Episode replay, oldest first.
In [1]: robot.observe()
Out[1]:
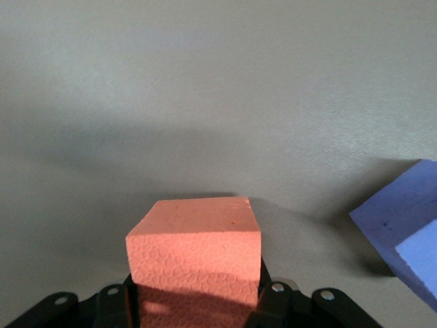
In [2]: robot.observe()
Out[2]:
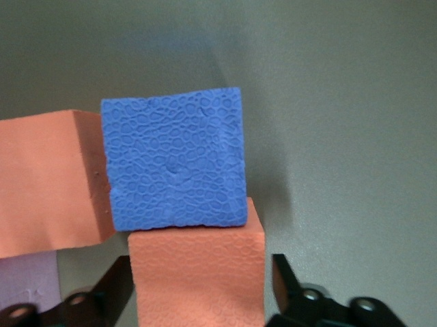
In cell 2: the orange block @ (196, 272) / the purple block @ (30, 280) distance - 12 cm.
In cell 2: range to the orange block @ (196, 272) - 11 cm.
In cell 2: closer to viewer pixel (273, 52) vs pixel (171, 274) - Pixel (171, 274).
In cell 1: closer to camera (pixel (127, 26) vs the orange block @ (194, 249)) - The orange block @ (194, 249).
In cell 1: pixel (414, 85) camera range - 17 cm.
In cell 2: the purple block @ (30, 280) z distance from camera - 16 cm.
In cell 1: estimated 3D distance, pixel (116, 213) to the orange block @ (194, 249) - 11 cm.
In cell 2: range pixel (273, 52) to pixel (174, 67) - 6 cm.
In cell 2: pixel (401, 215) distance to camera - 17 cm.
